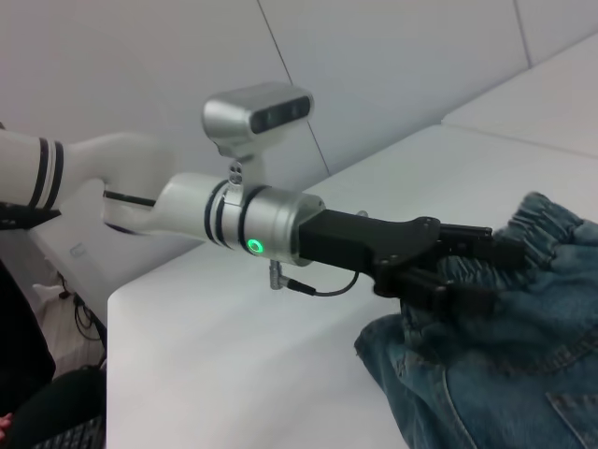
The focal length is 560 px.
depth of the shorts at (505, 374)
Tell me briefly. 39 cm from the camera.
Estimate how far from the lens point (289, 270) is. Answer in a sentence. Its depth is about 70 cm.
Point (60, 137) is how far from the camera? Tell me briefly. 80 cm, roughly.
For point (23, 278) and point (255, 47), how much farther from the camera is the first? Answer in a sentence. Depth difference is 240 cm.
How far away from the viewer does point (49, 330) sit? Tell me briefly. 294 cm from the camera.
Now find how far the shorts at (505, 374) is from point (49, 330). Tell me briefly. Close to 296 cm.
